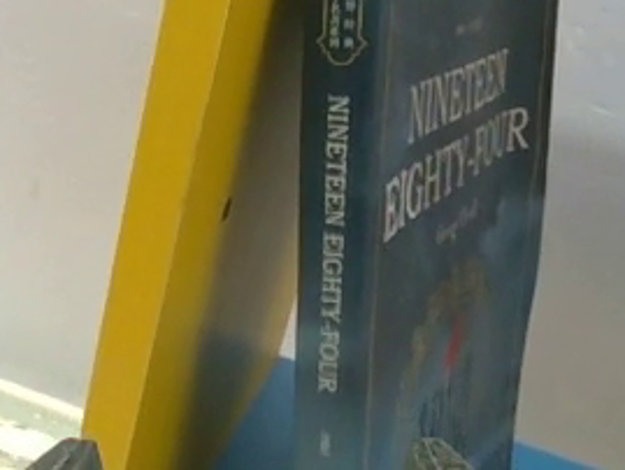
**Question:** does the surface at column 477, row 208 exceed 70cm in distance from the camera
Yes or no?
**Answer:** no

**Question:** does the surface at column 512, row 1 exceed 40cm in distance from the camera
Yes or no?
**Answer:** no

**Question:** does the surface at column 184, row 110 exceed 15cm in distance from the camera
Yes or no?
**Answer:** yes

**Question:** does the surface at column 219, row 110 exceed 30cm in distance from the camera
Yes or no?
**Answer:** no

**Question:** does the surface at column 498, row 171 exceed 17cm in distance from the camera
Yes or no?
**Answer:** yes

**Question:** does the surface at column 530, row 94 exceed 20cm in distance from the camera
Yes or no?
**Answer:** yes

